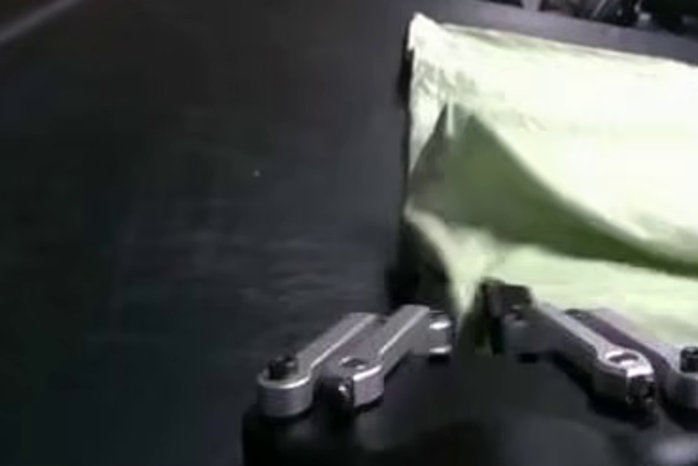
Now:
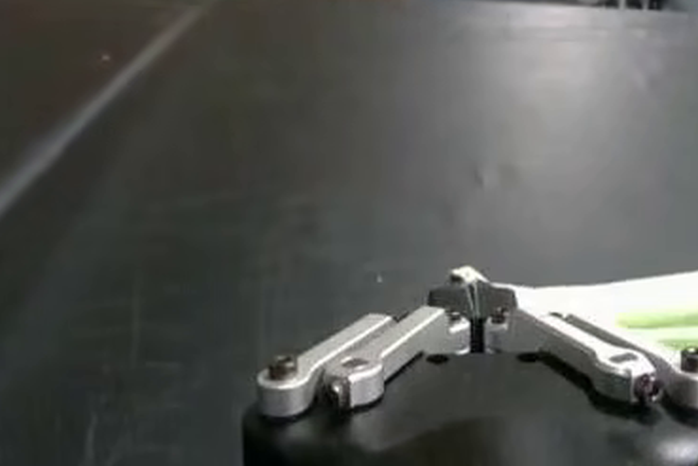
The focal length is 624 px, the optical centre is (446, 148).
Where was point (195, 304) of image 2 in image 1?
[88, 174]
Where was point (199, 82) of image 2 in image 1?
[134, 15]
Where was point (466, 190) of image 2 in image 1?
[357, 125]
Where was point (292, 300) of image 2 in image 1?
[177, 182]
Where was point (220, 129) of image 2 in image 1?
[144, 53]
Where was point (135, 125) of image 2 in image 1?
[64, 40]
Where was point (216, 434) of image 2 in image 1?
[84, 265]
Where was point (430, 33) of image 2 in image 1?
[361, 7]
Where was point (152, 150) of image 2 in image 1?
[76, 60]
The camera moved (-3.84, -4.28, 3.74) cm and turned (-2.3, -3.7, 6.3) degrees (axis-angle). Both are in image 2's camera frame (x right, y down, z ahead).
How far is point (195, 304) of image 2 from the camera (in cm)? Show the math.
In image 1: (88, 174)
Lens distortion: small
Corrected for the turn = (88, 174) rotated by (2.3, 3.7, -6.3) degrees = (144, 184)
Shift in y = 184 - 304 = -120 px
Pixels from centre = 184 - 148 = 36 px
Depth = (focal length * move down - pixels from centre * move ahead) / shift = (624 * (-4.28) - 36 * 3.74) / (-120) = (-2670.72 - 134.64) / (-120) = -2805.36 / (-120) = 23.4 cm
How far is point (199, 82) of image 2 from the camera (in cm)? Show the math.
In image 1: (134, 15)
Lens distortion: small
Corrected for the turn = (134, 15) rotated by (2.3, 3.7, -6.3) degrees = (167, 25)
Shift in y = 25 - 82 = -57 px
Pixels from centre = 25 - 148 = -123 px
Depth = (focal length * move down - pixels from centre * move ahead) / shift = (624 * (-4.28) - (-123) * 3.74) / (-57) = (-2670.72 - (-460.02)) / (-57) = -2210.7 / (-57) = 38.8 cm
